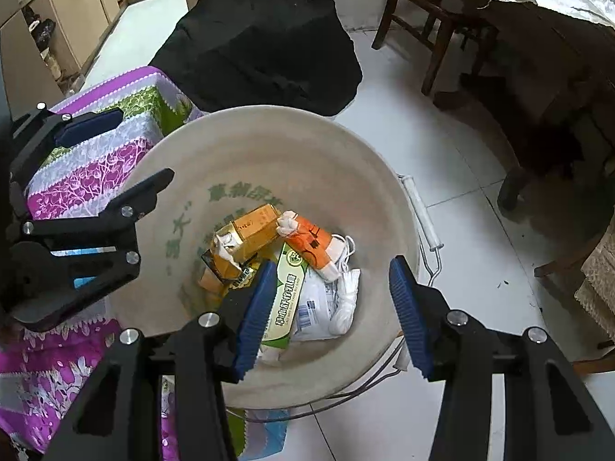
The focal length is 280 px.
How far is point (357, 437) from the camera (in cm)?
51.1
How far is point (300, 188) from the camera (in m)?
0.32
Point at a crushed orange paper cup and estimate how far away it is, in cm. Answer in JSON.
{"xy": [304, 237], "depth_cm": 31.5}
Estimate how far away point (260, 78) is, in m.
0.89
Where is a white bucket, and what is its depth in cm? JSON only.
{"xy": [233, 161], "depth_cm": 28.2}
